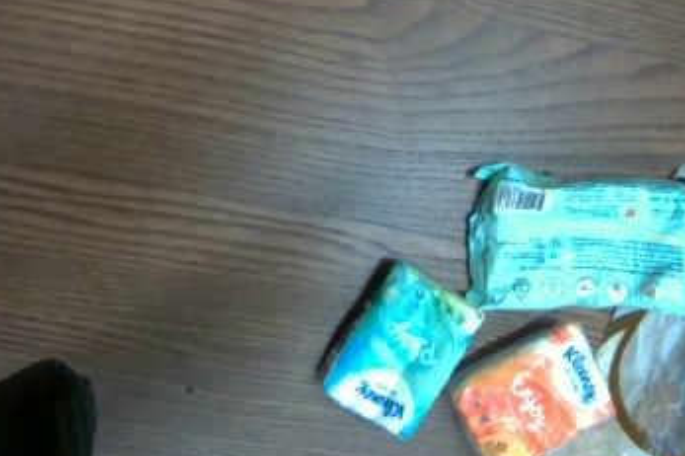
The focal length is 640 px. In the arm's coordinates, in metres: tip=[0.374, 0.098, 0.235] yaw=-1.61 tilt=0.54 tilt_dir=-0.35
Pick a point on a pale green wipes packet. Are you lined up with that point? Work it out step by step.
Pale green wipes packet: pixel (581, 243)
Spot straight below the gripper: (302, 262)
Gap right in the picture: about 0.142 m
Gap up in the picture: about 0.011 m
Picture right, in the arm's axes = (cos(yaw), sin(yaw)) = (cos(-1.61), sin(-1.61)) = (-0.039, -0.999)
Picture up, in the arm's axes = (-sin(yaw), cos(yaw)) = (0.999, -0.039)
Move = gap right * picture right + gap up * picture up = 0.142 * (-0.039, -0.999) + 0.011 * (0.999, -0.039) = (0.005, -0.142) m
New position = tip + move = (0.374, 0.098) + (0.005, -0.142) = (0.379, -0.044) m
Length of the move = sqrt(0.005^2 + (-0.142)^2) = 0.142 m
Lined up (within 0.02 m)? 0.142 >= 0.02, so no
